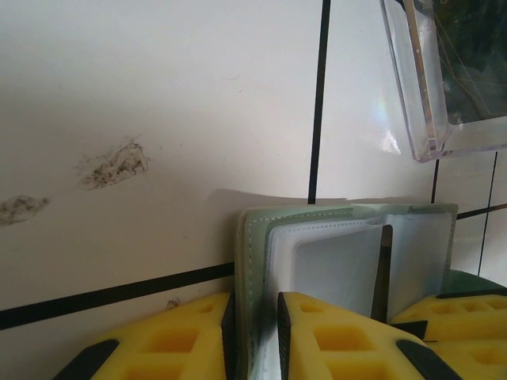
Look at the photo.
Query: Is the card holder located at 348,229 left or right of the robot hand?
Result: Right.
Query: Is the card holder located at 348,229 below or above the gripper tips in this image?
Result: Above.
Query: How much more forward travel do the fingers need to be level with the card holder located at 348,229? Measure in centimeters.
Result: 3.2 cm.
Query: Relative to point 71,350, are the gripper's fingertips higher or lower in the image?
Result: Higher.
